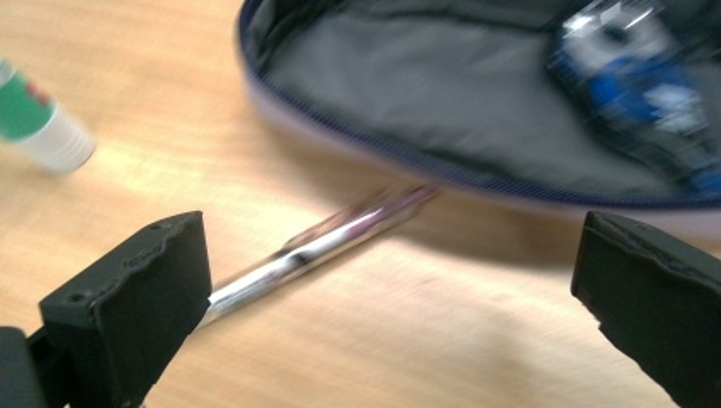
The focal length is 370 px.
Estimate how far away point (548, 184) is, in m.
0.137
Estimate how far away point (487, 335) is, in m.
0.124
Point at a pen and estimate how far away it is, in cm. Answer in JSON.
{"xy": [376, 215], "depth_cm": 14.6}
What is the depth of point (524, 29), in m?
0.176
